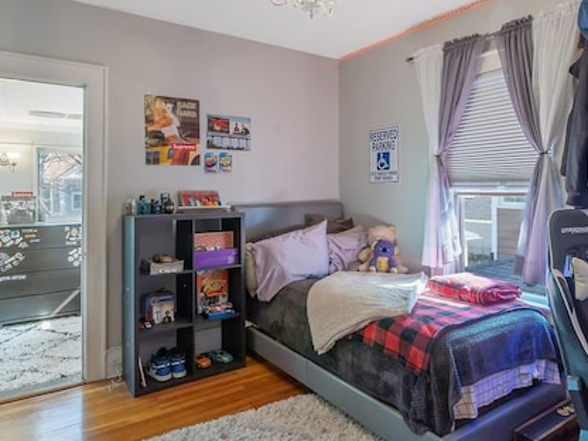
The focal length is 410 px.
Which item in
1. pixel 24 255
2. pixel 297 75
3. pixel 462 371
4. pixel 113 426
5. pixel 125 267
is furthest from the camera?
pixel 24 255

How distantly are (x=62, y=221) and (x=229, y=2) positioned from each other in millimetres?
3678

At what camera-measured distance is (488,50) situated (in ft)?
8.69

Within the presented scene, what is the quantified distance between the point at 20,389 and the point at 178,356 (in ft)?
3.32

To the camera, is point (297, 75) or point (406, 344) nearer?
point (406, 344)

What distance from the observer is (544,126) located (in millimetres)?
2319

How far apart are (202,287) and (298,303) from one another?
0.80 meters

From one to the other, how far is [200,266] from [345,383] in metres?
1.28

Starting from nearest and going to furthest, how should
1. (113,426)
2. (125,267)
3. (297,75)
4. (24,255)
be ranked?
(113,426), (125,267), (297,75), (24,255)

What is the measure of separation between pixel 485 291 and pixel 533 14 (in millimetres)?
1679

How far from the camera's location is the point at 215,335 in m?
3.37

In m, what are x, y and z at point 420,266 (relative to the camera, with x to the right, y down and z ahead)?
(1.01, 0.36, 3.27)

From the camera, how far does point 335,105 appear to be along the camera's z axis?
394 centimetres

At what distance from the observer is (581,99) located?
6.72 feet

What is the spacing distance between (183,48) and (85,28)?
0.65 metres

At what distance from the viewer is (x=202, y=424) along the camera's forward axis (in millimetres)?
2382

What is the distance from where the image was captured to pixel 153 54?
301 cm

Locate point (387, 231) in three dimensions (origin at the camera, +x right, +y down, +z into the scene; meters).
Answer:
(0.78, 0.08, 3.38)

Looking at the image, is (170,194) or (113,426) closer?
(113,426)

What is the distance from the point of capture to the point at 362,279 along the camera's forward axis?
2.90 meters

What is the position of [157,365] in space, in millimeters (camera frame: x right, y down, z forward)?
(-911, 966, 2903)

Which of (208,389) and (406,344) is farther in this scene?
(208,389)

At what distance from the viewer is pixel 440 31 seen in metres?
2.94
